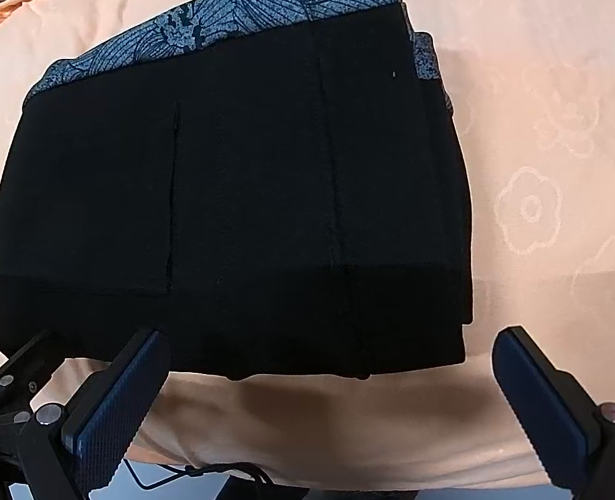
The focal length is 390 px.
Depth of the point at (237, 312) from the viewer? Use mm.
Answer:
around 156 mm
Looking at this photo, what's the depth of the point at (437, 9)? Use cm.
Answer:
around 23.0 cm
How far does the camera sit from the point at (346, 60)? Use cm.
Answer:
around 15.4 cm
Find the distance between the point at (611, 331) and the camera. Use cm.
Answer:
around 18.4 cm
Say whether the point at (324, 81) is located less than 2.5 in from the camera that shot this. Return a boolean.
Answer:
false
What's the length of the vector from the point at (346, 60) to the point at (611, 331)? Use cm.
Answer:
around 22.3 cm
